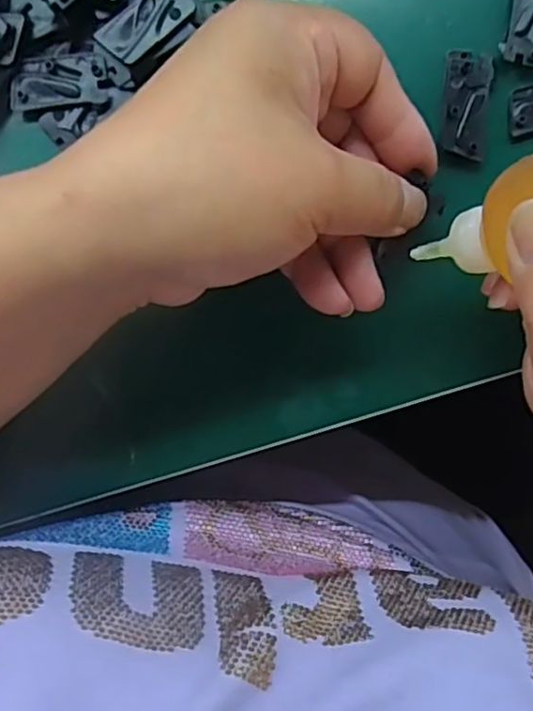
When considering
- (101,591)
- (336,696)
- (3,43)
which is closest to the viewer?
(336,696)

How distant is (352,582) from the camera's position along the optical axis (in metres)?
0.22

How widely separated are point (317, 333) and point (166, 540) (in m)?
0.10

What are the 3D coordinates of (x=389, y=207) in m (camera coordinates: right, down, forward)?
(0.039, -0.047, 0.216)

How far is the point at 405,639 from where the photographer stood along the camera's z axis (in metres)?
0.19

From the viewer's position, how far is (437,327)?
0.26 m

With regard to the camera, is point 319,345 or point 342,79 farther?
point 319,345

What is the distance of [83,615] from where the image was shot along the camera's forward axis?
0.19 metres

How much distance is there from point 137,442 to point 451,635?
13.8 centimetres

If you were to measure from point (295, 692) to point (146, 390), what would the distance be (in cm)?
13.1

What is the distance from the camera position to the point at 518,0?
0.826 feet

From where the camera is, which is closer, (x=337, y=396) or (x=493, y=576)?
(x=337, y=396)

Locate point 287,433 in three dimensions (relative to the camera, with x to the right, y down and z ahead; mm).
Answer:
(8, 31, 268)

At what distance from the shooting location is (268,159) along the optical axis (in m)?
0.18

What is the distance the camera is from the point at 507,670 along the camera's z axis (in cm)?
18.8

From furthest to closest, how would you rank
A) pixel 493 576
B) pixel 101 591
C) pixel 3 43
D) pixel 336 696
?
1. pixel 493 576
2. pixel 3 43
3. pixel 101 591
4. pixel 336 696

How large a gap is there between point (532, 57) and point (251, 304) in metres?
0.14

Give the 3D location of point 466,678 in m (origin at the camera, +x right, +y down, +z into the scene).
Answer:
(0.057, 0.092, 0.184)

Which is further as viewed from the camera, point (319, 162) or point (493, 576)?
point (493, 576)

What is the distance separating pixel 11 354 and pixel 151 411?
7.2 centimetres

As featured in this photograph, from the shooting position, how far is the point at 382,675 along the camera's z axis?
0.18 m

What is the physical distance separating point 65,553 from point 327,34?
17.7 cm

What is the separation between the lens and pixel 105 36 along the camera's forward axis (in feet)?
0.82
